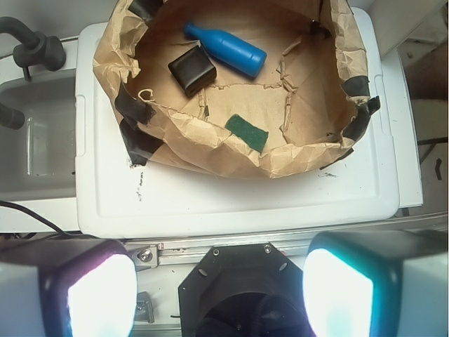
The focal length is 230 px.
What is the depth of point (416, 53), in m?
0.30
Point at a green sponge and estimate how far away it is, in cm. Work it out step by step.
Position in the image: (247, 133)
Opposite edges: (227, 121), (265, 143)
Apparent size = sqrt((265 - 227)^2 + (143 - 121)^2) = 44 px
True size: about 5.3 cm
Depth = focal length * true size / apparent size = 230 * 5.3 / 44 = 27.7 cm
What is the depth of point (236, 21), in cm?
30.4
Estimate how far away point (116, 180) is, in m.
0.30
